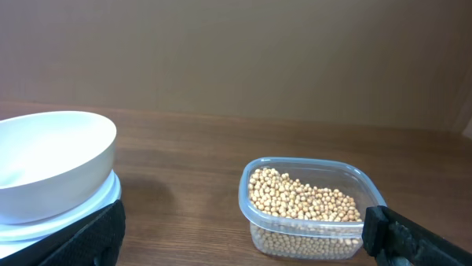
With respect to the gripper tips, the lateral displacement of the white bowl at (56,143) is twenty-seven centimetres to the left.
